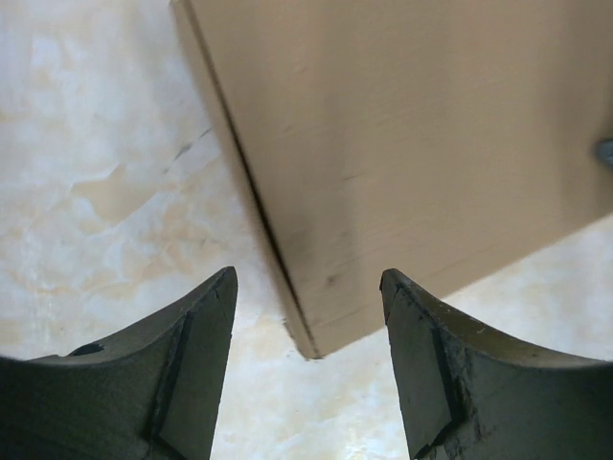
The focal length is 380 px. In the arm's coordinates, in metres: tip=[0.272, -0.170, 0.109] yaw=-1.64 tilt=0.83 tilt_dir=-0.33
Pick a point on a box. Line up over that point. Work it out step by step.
Box: at (416, 136)
Where the gripper would land: (274, 248)
Offset right in the image ≈ 0.064 m
Offset up in the image ≈ 0.064 m
Image right, in the arm's axes = (cos(yaw), sin(yaw)) = (cos(-1.64), sin(-1.64)) = (-0.069, -0.998)
Image up, in the arm's axes = (-sin(yaw), cos(yaw)) = (0.998, -0.069)
Move = offset right * image right + offset up * image up = 0.064 * (-0.069, -0.998) + 0.064 * (0.998, -0.069) = (0.059, -0.068) m
Target = tip + move = (0.272, -0.170) + (0.059, -0.068) = (0.331, -0.238) m
Length of the move = sqrt(0.059^2 + (-0.068)^2) = 0.090 m
Lined up before the move (within 0.02 m)? 0.090 >= 0.02, so no
